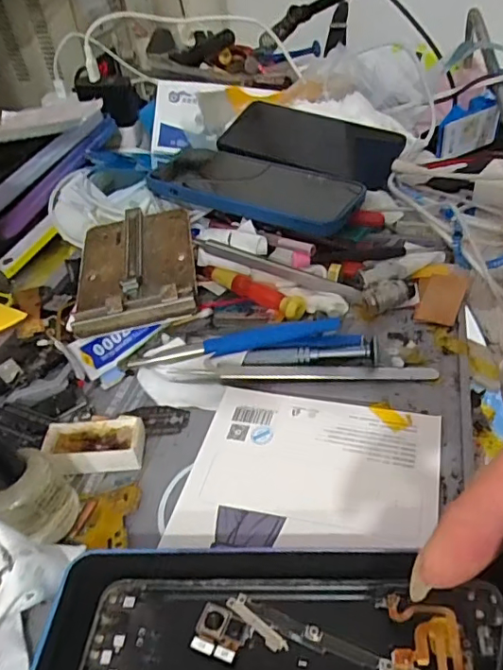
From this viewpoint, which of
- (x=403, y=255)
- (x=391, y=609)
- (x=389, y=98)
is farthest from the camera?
(x=389, y=98)

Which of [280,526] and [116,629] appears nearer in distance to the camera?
[116,629]

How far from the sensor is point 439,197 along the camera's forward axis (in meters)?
0.457

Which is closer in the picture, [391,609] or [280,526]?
[391,609]

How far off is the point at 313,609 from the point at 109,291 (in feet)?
0.778

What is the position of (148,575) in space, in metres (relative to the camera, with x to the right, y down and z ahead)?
(-0.042, 0.099, 0.217)

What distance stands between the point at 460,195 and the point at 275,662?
0.400 metres

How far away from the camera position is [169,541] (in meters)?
0.239

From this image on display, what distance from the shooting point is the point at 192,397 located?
30.8cm

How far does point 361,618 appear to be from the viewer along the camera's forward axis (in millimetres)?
196

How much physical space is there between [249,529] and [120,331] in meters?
0.154

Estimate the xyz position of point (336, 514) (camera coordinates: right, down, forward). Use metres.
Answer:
(0.039, 0.082, 0.238)

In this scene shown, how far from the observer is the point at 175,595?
0.212 metres

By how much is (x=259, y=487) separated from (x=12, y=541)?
107 millimetres

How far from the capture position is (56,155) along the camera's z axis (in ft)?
1.540

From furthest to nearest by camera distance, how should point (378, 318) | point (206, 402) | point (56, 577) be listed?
point (378, 318) → point (206, 402) → point (56, 577)

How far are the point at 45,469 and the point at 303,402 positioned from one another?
0.133m

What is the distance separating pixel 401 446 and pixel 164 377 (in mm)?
143

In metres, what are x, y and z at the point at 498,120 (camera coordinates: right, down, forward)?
(0.232, -0.201, 0.490)

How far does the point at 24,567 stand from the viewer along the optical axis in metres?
0.212

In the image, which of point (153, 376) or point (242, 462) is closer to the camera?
point (242, 462)

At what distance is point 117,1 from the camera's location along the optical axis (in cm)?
65.5

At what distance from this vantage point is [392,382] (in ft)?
0.976
